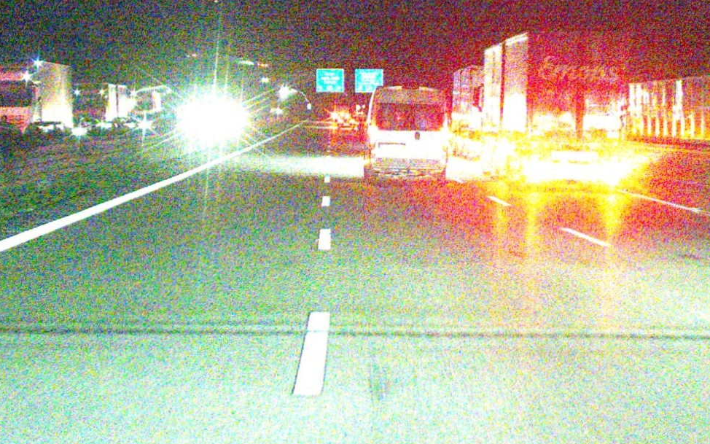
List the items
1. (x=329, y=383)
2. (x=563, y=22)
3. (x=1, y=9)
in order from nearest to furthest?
(x=329, y=383), (x=1, y=9), (x=563, y=22)

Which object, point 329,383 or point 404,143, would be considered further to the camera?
point 404,143

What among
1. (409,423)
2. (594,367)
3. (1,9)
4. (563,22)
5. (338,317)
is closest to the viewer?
(409,423)

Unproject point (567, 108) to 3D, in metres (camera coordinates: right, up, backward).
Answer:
(5.21, 2.78, -61.20)

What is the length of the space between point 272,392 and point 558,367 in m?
2.28

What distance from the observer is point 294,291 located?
72.7 feet

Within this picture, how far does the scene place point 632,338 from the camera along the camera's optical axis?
17475mm

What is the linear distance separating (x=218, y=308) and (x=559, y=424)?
781 centimetres

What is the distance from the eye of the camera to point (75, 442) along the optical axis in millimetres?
11613

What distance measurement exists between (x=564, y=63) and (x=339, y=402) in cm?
4839

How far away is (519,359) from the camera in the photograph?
15756 mm

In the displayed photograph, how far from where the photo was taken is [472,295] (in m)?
21.7

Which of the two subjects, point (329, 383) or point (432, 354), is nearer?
point (329, 383)

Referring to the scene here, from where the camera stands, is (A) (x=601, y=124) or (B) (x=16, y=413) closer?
(B) (x=16, y=413)

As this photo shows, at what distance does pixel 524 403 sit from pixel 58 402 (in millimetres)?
2470

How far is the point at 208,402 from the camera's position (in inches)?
521

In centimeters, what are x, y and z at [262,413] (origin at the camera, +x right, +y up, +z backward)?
(-48, -98, -1293)

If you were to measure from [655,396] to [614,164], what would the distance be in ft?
158

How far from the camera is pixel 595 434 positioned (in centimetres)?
1187

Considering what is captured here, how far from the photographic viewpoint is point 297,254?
2799 centimetres

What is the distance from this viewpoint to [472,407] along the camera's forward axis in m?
13.1

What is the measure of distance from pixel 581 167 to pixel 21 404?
48.9 meters

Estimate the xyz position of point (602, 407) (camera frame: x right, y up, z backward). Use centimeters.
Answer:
(130, -97, -1314)
